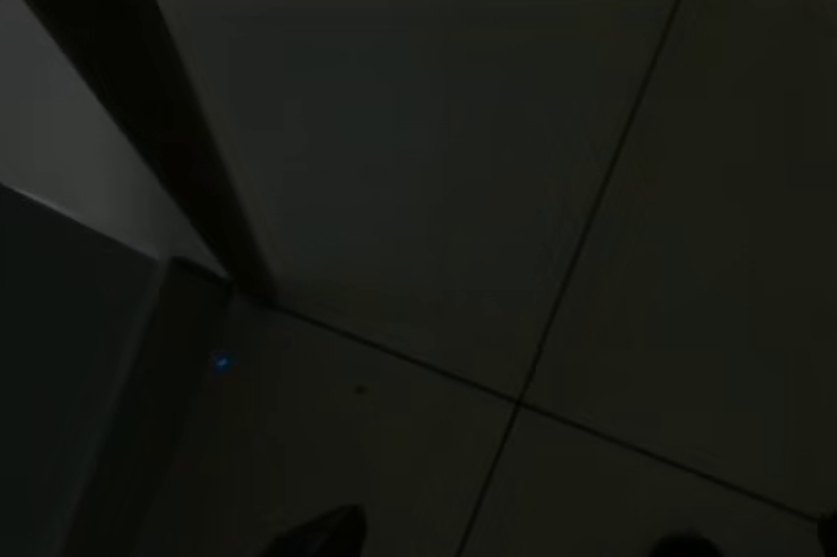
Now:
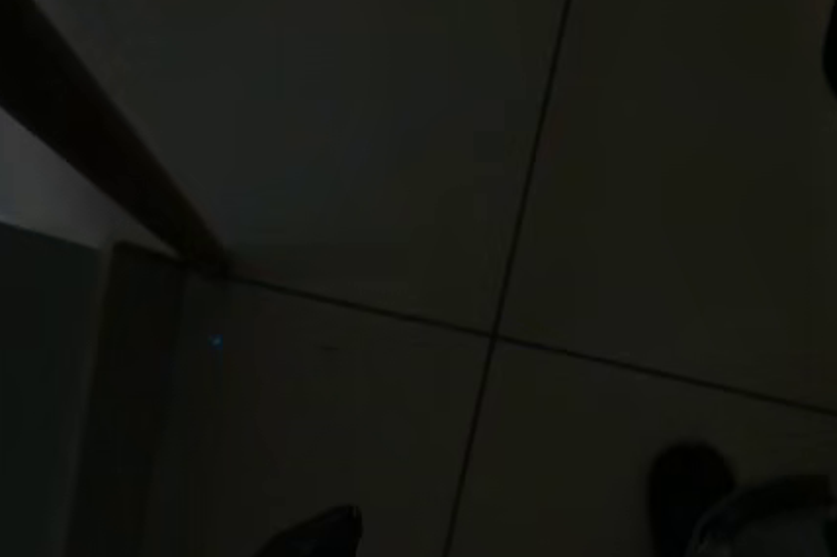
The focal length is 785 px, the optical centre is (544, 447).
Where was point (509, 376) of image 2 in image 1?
[527, 443]
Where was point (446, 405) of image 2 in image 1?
[462, 462]
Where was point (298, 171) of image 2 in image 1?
[357, 217]
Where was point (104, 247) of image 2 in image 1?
[162, 259]
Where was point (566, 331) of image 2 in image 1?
[589, 409]
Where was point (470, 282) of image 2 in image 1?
[504, 348]
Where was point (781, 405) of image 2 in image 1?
[784, 513]
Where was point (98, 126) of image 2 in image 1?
[194, 149]
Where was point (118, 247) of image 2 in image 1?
[175, 261]
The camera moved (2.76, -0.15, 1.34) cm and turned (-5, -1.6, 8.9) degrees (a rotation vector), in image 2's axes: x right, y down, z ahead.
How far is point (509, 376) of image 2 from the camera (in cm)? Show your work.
In image 1: (527, 443)
Lens distortion: small
Corrected for the turn = (527, 443) rotated by (5, 1.6, -8.9) degrees = (543, 376)
Parallax in x = 543 - 509 = 34 px
Pixels from centre = 543 - 544 = -1 px
Depth = (focal length * move right - pixels from centre * move ahead) / parallax = (785 * 2.76 - (-1) * 1.34) / 34 = (2166.6 - (-1.34)) / 34 = 2167.94 / 34 = 63.8 cm
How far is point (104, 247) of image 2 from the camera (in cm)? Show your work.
In image 1: (162, 259)
Lens distortion: too large to triangulate
Estimated depth ~ 55.9 cm
